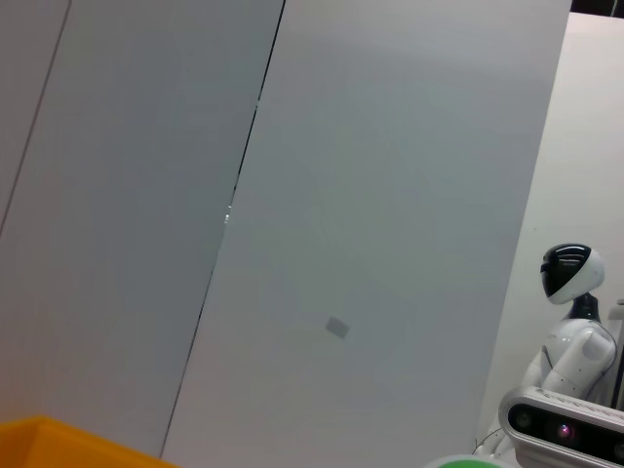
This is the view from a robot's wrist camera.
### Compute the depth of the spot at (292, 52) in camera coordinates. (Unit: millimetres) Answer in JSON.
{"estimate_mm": 873}

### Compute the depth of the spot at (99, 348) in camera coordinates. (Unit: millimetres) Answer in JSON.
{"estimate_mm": 637}

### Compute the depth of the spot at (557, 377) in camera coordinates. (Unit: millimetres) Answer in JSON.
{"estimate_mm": 1787}

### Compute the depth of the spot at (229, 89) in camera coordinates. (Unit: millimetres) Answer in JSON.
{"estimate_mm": 784}

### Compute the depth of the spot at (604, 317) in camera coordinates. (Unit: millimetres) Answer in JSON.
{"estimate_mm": 2189}

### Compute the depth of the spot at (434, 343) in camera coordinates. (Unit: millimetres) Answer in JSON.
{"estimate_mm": 777}

